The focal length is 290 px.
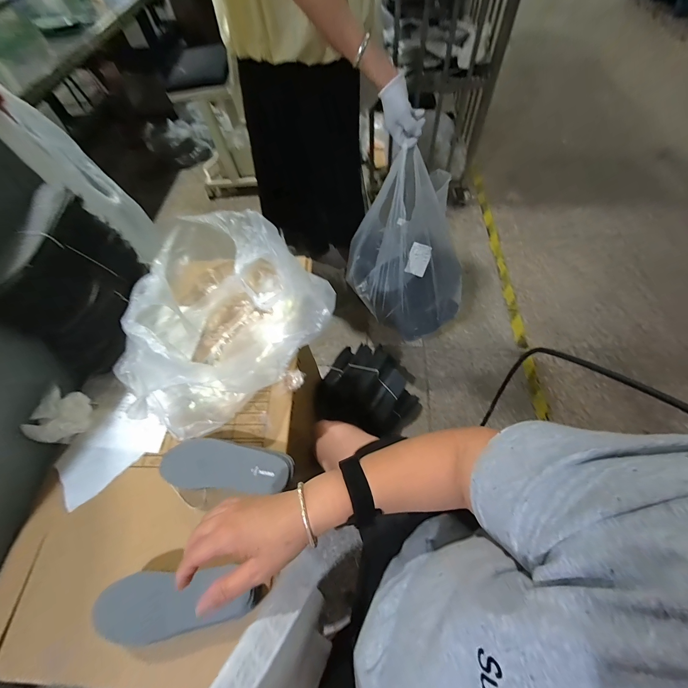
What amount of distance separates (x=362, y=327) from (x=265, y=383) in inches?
31.91

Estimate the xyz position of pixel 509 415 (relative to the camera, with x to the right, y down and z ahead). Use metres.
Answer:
(0.604, 0.262, 1.074)

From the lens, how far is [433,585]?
0.730 ft

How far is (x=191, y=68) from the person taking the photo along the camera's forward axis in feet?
4.544

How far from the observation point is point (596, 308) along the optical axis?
1299 mm

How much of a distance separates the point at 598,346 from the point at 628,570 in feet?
4.606

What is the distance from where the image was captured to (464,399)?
44.28 inches

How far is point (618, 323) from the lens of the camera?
1.246 m

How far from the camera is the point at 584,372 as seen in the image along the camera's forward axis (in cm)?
114.6

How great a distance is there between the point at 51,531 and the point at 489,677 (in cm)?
65.6

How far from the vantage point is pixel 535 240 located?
155.4 cm

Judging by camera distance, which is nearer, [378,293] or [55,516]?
[55,516]

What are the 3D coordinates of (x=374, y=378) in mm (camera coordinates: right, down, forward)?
(102, 117, 997)

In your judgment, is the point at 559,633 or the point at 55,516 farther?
the point at 55,516

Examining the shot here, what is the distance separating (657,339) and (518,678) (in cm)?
159.8

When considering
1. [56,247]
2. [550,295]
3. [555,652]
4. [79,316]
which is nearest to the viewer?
[555,652]

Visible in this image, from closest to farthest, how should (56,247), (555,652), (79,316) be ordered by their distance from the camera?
(555,652) → (56,247) → (79,316)

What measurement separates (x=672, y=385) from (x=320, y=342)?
4.569ft

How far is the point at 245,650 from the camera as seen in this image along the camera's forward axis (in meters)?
0.260

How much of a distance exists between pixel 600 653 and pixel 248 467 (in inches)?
16.22

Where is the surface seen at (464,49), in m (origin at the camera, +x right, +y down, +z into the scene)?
(0.500, -1.218, 1.218)

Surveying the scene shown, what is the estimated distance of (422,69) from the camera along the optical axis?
1.188 m
